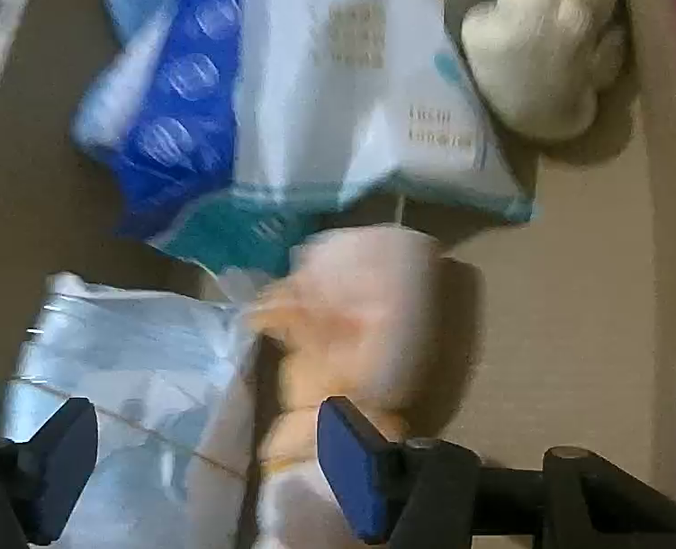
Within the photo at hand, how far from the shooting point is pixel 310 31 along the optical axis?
198mm

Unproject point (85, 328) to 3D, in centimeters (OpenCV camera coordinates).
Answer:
(-8.8, 2.0, 22.4)

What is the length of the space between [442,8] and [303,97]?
2.13 inches

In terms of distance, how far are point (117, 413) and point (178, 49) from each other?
127mm

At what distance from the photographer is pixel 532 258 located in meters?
0.220

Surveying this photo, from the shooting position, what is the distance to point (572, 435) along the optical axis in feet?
0.651

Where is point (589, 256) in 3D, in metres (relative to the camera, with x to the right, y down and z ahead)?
(0.083, -0.005, 0.211)

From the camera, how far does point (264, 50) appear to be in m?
0.202

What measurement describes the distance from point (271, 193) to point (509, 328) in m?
0.089

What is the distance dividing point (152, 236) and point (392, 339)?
8.7cm

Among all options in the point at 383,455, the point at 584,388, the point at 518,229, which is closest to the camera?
the point at 383,455

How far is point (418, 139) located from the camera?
204mm

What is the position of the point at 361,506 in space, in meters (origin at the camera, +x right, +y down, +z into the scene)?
(0.004, 0.034, 0.096)

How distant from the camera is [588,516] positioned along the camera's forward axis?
75mm

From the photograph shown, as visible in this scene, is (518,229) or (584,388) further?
(518,229)

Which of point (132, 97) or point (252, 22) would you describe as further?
point (132, 97)

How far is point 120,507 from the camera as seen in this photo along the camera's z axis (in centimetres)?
19.7

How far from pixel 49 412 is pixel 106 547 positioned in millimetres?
50

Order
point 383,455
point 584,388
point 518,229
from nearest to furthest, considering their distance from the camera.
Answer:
point 383,455 < point 584,388 < point 518,229

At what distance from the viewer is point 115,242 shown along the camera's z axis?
0.266 m

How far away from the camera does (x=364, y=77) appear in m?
0.202

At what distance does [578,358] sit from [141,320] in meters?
0.150
